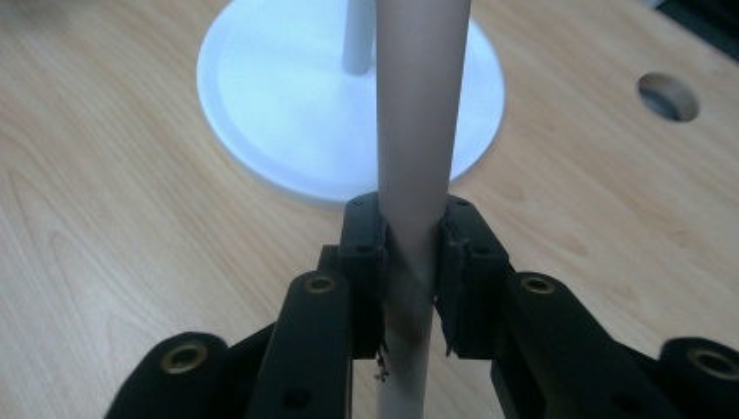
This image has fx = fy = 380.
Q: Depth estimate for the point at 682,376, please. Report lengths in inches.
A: About 2.1 in.
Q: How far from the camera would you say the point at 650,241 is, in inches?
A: About 9.4 in.
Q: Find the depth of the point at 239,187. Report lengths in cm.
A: About 22.5 cm.
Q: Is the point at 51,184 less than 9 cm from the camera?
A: No.
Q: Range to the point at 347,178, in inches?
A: About 8.9 in.
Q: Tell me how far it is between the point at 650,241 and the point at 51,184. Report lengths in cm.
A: About 36.3 cm.
